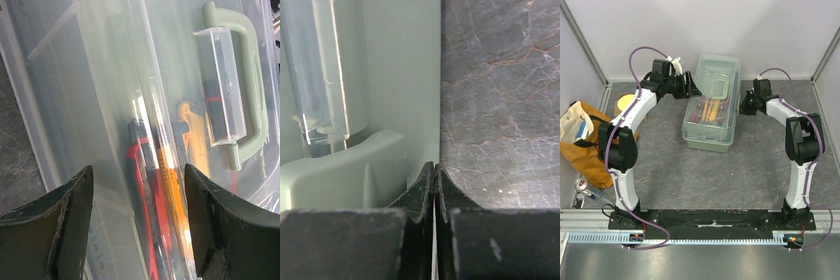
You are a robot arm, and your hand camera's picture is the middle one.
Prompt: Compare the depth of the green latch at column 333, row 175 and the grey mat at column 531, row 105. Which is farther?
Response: The grey mat

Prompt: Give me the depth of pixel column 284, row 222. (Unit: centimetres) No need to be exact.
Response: About 4 cm

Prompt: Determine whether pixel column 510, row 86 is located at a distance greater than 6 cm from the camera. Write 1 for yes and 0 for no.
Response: 1

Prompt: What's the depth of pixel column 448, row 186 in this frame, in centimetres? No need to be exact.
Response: About 10 cm

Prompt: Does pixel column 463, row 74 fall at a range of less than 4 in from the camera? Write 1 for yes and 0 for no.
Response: 0

